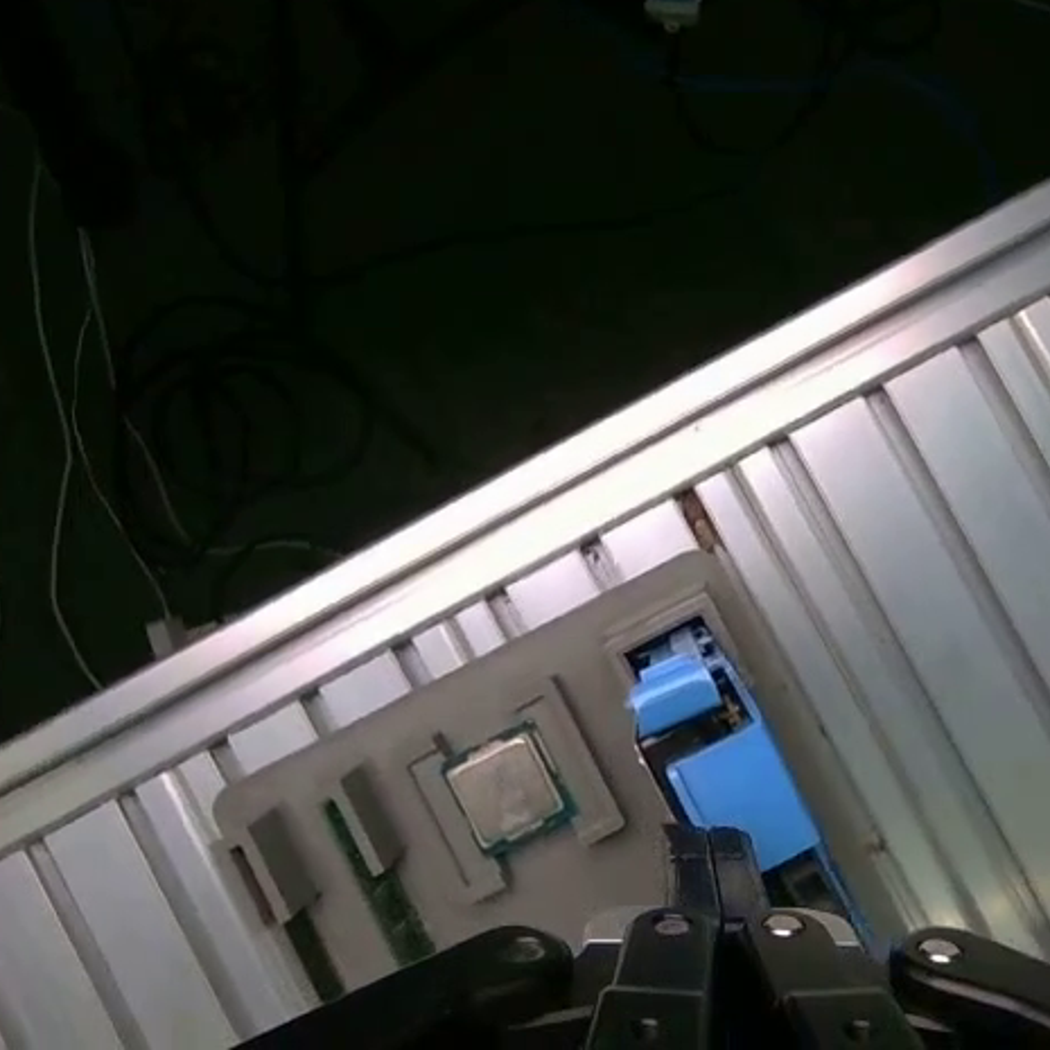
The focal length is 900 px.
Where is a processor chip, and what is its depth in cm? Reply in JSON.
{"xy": [504, 789], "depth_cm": 30.9}
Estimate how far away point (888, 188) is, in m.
1.170
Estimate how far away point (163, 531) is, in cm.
119.0
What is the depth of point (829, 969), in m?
0.100
